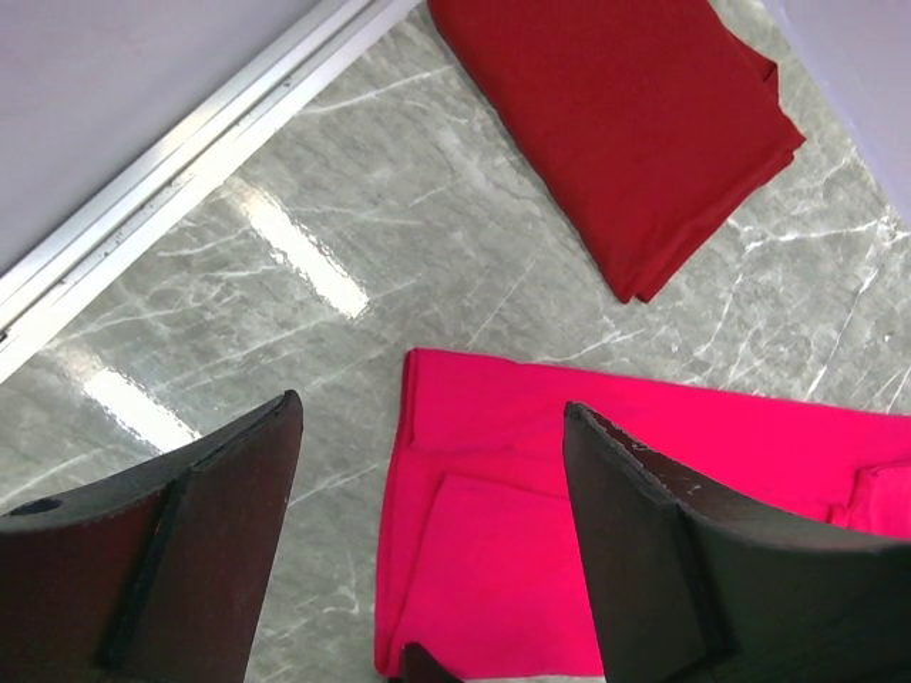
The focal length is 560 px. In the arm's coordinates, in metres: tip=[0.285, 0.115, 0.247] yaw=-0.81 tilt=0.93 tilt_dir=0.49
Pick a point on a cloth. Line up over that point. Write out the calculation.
Cloth: at (644, 113)
Spot straight below the gripper: (328, 371)
Gap right in the picture ≈ 0.231 m
Gap up in the picture ≈ 0.198 m
Picture right, in the arm's axes = (cos(yaw), sin(yaw)) = (cos(-0.81), sin(-0.81)) = (0.689, -0.724)
Picture up, in the arm's axes = (-sin(yaw), cos(yaw)) = (0.724, 0.689)
Move = gap right * picture right + gap up * picture up = 0.231 * (0.689, -0.724) + 0.198 * (0.724, 0.689) = (0.303, -0.031) m
New position = tip + move = (0.285, 0.115) + (0.303, -0.031) = (0.588, 0.084) m
Length of the move = sqrt(0.303^2 + (-0.031)^2) = 0.305 m
Lined up before the move (within 0.02 m)? 0.305 >= 0.02, so no
